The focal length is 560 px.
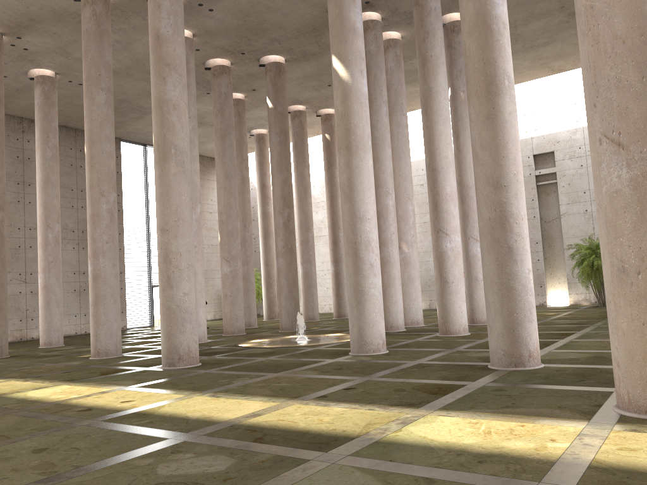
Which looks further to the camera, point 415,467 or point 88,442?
point 88,442

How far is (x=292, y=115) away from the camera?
90.4 feet

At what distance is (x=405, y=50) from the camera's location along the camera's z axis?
2179 centimetres

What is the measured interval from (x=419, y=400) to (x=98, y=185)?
11.8 metres

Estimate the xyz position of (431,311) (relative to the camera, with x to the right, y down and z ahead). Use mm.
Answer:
(5644, 3571, 29184)

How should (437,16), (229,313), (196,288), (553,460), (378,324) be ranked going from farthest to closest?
(229,313)
(196,288)
(437,16)
(378,324)
(553,460)

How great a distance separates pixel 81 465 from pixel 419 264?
87.1 ft

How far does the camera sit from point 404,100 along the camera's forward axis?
20.1 meters

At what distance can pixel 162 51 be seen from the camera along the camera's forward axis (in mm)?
12491

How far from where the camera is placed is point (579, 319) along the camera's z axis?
1798cm

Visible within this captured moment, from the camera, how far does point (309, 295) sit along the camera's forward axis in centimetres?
2669

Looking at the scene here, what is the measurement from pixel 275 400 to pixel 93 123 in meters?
11.2

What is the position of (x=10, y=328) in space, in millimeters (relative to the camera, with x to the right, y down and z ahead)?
(-14059, 3845, 25161)

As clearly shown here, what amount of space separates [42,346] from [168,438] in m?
17.1

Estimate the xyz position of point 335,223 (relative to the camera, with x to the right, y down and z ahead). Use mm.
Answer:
(611, -924, 27790)

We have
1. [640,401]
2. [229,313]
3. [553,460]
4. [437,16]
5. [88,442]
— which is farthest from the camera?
[229,313]

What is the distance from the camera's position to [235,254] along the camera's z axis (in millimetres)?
20940

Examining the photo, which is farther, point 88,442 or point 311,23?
point 311,23

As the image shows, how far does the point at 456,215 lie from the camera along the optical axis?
15467mm

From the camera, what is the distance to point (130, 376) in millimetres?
11168

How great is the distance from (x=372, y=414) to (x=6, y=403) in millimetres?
6101

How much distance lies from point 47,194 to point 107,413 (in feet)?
52.3

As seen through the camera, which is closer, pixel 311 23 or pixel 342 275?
pixel 311 23
